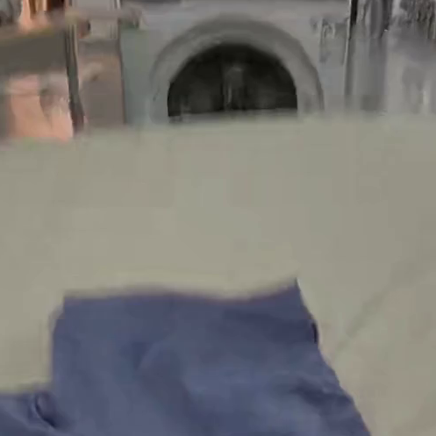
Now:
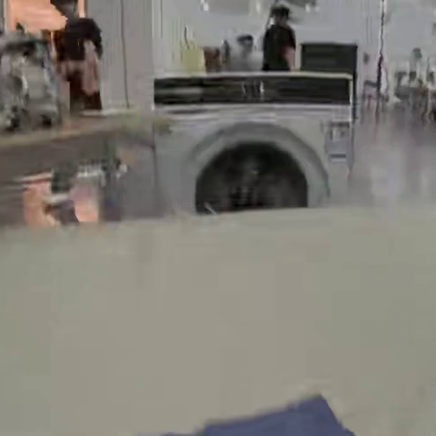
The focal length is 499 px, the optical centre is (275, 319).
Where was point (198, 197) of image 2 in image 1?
[171, 101]
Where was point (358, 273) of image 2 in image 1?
[345, 202]
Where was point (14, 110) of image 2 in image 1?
out of view
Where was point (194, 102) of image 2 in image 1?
out of view
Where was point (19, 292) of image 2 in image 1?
out of view
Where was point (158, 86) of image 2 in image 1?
out of view
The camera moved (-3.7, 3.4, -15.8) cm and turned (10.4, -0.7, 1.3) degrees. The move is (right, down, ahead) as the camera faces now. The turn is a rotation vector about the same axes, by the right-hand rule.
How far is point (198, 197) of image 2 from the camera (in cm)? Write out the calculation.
Same point in image 1: (171, 101)
Lens distortion: too large to triangulate
Depth: about 149.6 cm
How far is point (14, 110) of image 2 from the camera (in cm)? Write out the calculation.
Same point in image 1: out of view, so can't triangulate
Depth: about 113.1 cm
